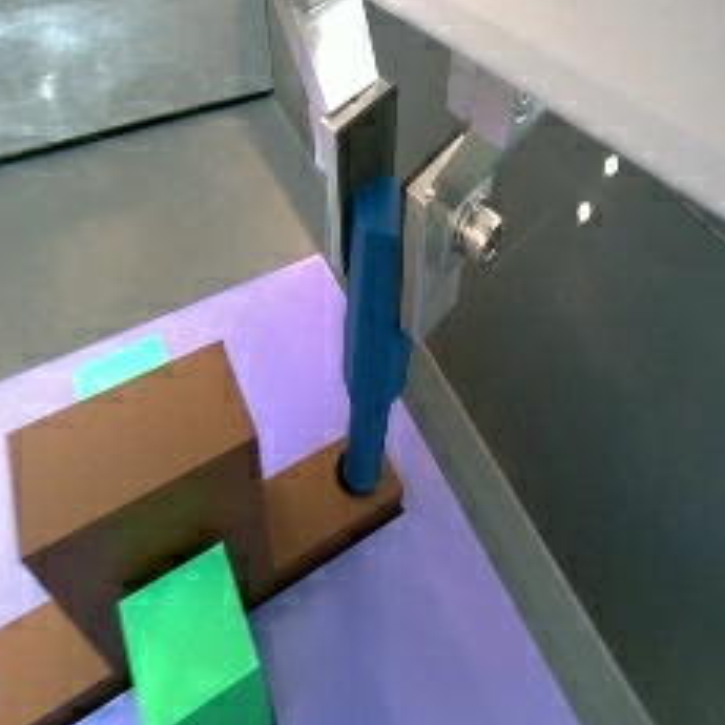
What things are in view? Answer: A metal gripper, a blue peg, brown blocks, a green block and a purple surface with a small cyan patch are in view, with grey panels around them.
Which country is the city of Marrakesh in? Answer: Marrakesh is in Morocco.
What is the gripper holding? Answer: A blue peg.
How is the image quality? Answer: Fairly clear, slightly soft and blocky.
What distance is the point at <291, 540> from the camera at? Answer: About 19.4 cm from the camera.
